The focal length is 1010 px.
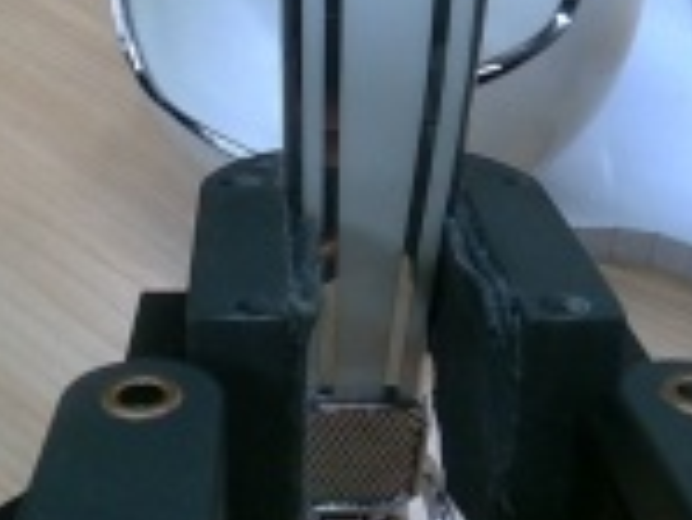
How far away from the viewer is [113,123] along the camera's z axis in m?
0.34

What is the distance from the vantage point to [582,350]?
0.255 feet

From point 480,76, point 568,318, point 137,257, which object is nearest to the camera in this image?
point 568,318

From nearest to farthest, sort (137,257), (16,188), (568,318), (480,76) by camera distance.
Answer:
(568,318), (480,76), (137,257), (16,188)

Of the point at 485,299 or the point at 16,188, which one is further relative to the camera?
the point at 16,188

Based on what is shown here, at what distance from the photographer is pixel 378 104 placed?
0.09 m

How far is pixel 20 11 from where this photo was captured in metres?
0.37

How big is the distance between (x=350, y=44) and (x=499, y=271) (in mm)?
22

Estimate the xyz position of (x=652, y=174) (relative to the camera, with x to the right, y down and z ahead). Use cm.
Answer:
(8.3, -2.4, 28.0)

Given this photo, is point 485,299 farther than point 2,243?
No

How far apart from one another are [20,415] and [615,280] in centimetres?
16.9

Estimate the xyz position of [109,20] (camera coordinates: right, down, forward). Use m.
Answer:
(-0.088, -0.089, 0.363)

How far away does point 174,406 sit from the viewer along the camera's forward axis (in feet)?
0.23

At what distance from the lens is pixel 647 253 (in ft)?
0.91

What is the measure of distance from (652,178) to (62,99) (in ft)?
0.65

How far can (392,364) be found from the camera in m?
0.10

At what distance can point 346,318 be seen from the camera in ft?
0.31

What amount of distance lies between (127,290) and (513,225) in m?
0.22

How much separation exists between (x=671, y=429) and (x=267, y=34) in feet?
0.83

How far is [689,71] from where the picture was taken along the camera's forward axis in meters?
0.30

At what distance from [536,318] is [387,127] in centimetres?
2.1

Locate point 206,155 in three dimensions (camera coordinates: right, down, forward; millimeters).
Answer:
(-34, -26, 244)
